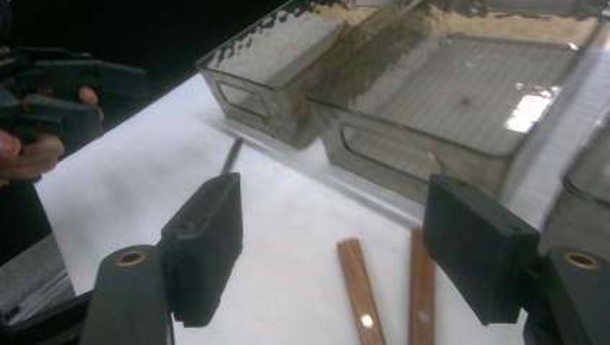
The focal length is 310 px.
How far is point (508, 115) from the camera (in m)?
0.28
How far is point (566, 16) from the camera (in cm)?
31.2
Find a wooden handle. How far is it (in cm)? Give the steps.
Pixel: (422, 262)
Edge pixels: (411, 287), (434, 287)
Span in the image = 434 - 411 = 23 px
Physical span ≈ 1.4 cm
Distance = focal length × physical span / span in the image = 310 × 1.4 / 23 = 18.9 cm
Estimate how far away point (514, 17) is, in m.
0.34
